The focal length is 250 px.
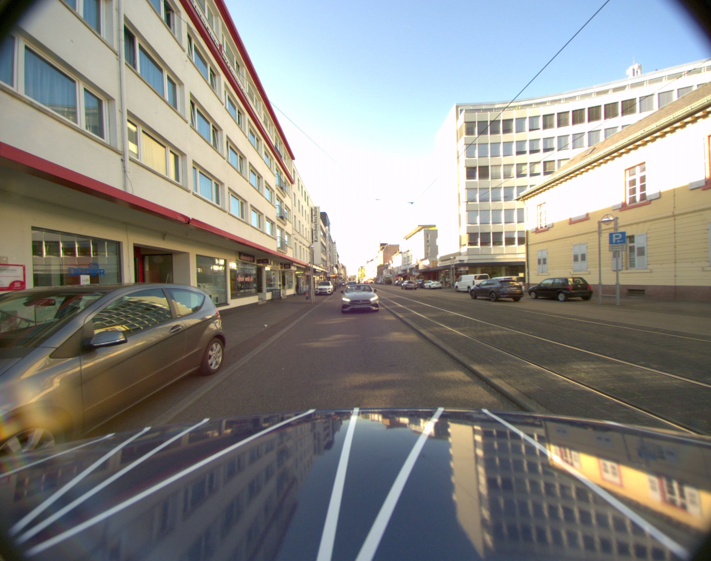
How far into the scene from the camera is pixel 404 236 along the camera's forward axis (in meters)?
76.0

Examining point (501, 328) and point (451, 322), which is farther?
point (451, 322)

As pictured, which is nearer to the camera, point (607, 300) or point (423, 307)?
point (423, 307)

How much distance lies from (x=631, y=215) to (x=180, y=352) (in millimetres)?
22214

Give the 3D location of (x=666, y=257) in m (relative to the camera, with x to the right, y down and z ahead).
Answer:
(16.24, -1.37, 13.08)

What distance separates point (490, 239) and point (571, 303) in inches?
945

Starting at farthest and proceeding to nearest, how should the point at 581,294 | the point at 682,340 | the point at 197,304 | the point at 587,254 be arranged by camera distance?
the point at 587,254
the point at 581,294
the point at 682,340
the point at 197,304

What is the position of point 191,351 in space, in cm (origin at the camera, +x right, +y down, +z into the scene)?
(-245, 101, 371)

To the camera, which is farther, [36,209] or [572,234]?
[572,234]

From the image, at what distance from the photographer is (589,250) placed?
1726 centimetres

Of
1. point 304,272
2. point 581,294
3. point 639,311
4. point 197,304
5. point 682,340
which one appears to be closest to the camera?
point 197,304

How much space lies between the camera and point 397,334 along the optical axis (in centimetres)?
755

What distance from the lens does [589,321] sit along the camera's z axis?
27.7 ft

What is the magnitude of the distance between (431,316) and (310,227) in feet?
112

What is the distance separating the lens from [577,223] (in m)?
18.1

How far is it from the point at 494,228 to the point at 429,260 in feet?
68.7

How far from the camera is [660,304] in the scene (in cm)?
1219

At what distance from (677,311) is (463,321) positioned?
9.55m

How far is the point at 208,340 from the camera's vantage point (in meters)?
4.17

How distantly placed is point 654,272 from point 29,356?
22.3 meters

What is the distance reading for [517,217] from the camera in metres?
35.5

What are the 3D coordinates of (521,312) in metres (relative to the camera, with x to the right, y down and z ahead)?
(7.20, 1.28, 10.92)

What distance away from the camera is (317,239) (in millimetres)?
42768
